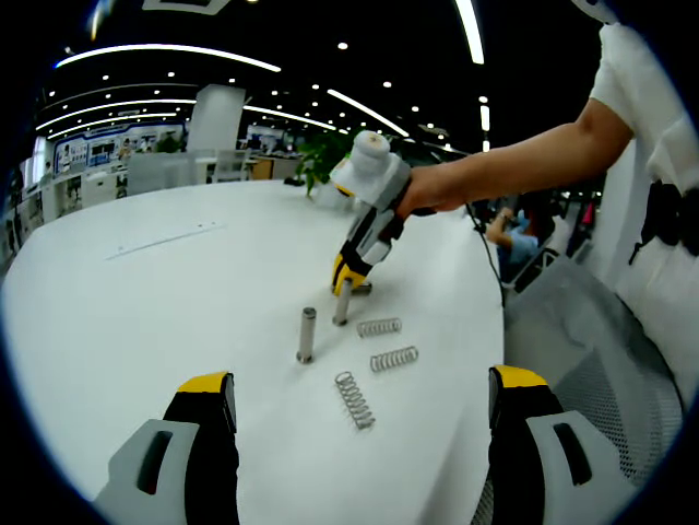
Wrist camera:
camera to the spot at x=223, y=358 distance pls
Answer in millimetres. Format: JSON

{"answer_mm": 179}

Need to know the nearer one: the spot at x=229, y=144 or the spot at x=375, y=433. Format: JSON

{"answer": "spot at x=375, y=433"}

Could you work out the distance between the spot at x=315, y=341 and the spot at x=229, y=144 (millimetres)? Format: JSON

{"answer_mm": 6108}

